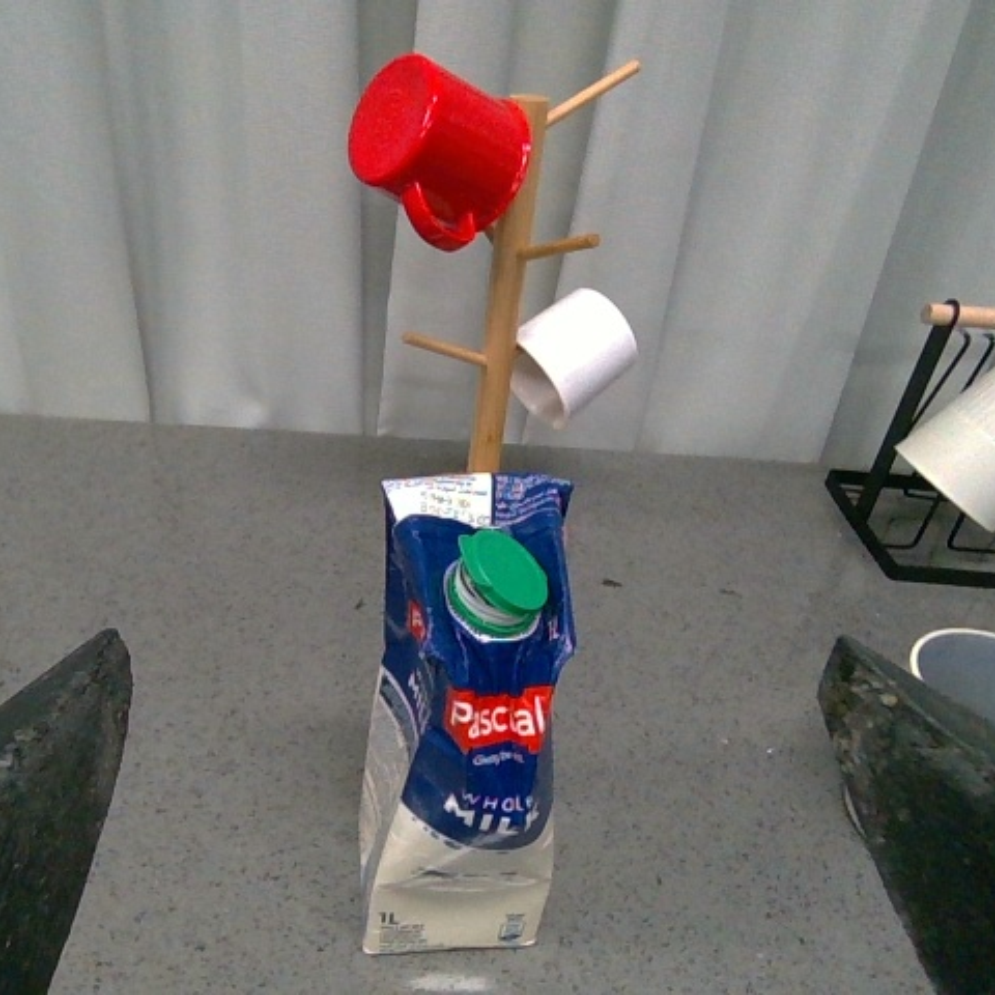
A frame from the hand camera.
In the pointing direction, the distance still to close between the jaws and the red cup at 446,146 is 36.0 centimeters.
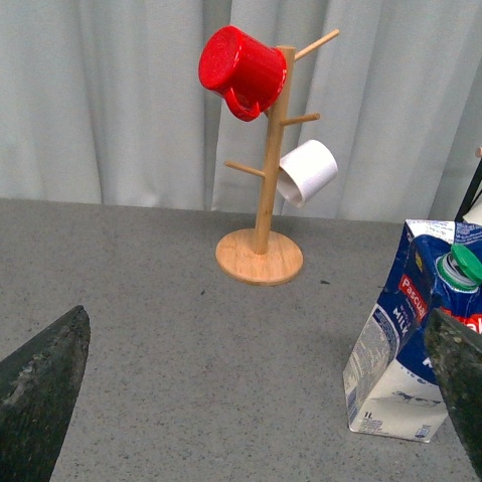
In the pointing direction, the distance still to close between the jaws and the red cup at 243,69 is 35.8 centimeters.
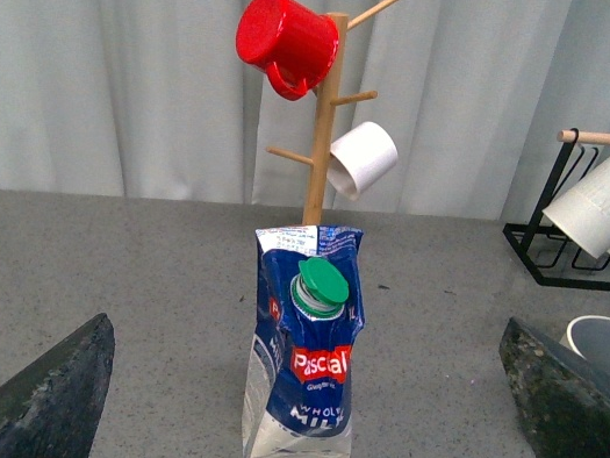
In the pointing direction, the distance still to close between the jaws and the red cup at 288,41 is 36.0 centimeters.
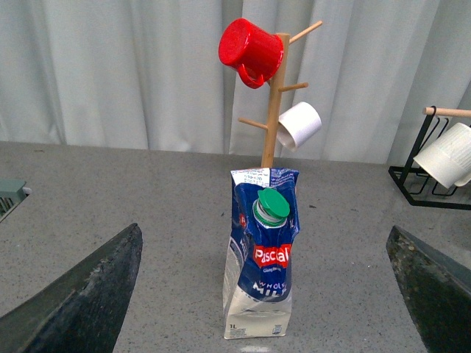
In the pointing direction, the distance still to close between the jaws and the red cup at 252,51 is 35.9 centimeters.
